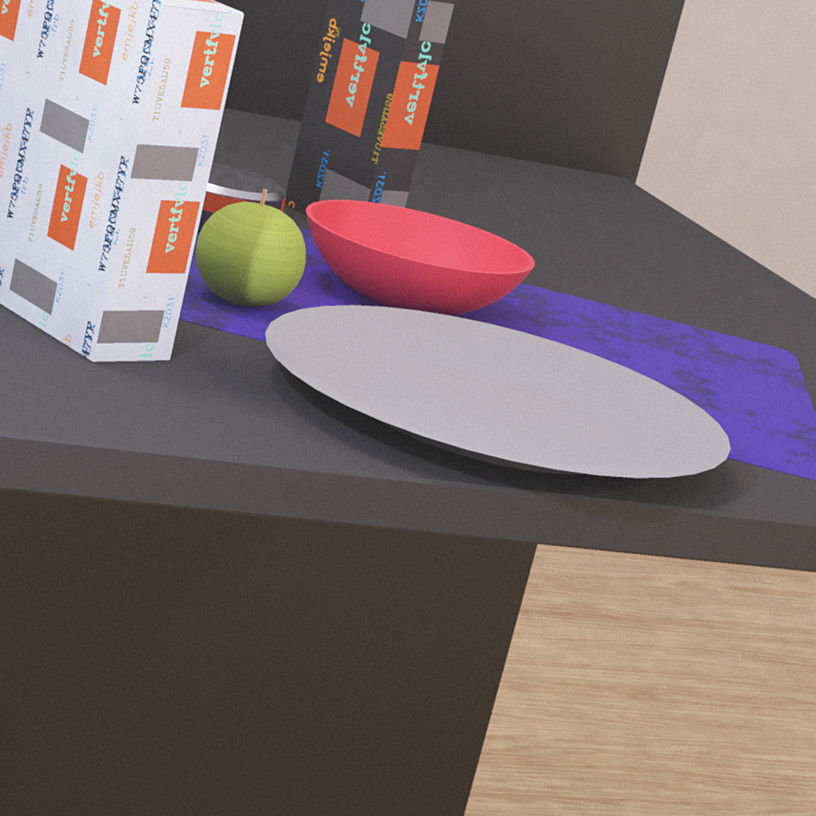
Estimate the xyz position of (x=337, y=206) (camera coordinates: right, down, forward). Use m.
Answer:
(-0.048, -0.137, 1.502)

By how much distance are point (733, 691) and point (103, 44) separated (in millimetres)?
2190

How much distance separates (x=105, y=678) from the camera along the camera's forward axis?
2.15 m

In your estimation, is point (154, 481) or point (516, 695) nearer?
point (154, 481)

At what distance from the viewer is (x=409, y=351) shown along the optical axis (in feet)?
4.33

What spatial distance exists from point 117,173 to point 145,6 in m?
0.09

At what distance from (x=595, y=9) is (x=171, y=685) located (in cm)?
76.9

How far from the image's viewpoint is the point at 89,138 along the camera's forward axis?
117.5 cm

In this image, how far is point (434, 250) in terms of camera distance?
152.7cm

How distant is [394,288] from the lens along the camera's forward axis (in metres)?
1.41

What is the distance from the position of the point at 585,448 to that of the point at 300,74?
0.85 metres

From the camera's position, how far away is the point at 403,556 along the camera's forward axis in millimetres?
2206

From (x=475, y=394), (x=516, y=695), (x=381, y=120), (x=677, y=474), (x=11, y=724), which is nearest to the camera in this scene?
(x=677, y=474)

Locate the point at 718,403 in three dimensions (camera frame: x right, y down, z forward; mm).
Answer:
(197, -3, 1407)

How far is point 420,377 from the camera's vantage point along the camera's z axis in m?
1.29

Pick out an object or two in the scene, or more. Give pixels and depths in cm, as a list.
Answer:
- plate [497,392]: 129.4 cm

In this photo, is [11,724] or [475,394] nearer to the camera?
[475,394]

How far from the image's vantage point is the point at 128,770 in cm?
219.1
